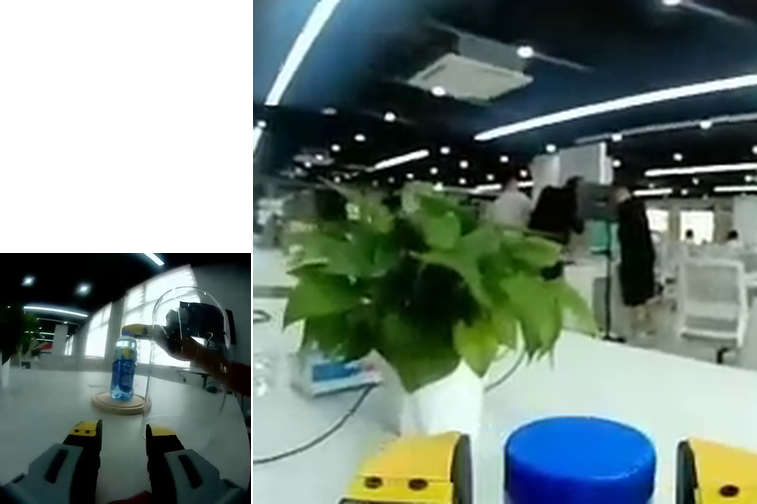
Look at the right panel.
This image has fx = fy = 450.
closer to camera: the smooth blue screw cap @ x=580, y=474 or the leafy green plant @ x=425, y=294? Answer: the smooth blue screw cap
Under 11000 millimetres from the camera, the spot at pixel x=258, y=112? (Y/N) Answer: Y
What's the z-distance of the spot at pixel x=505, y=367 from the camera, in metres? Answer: 0.921 metres
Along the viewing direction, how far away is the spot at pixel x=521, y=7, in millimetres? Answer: 3072 millimetres
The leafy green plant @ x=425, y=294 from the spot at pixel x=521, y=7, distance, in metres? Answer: 3.211 metres
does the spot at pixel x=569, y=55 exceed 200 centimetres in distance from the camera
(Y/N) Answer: Y
